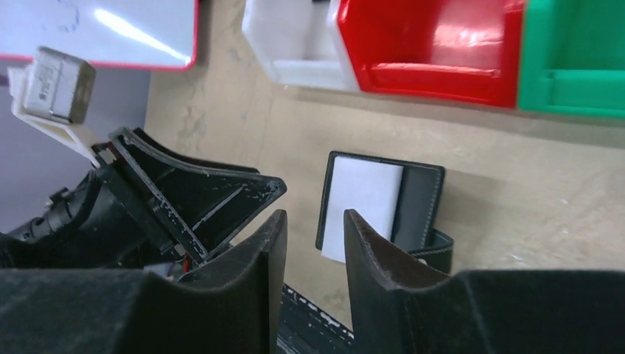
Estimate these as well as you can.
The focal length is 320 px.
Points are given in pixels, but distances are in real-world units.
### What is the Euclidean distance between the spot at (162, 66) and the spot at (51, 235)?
approx 0.346 m

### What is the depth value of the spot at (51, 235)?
Looks like 0.208 m.

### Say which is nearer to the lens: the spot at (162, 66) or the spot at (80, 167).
Pretty sure it's the spot at (162, 66).

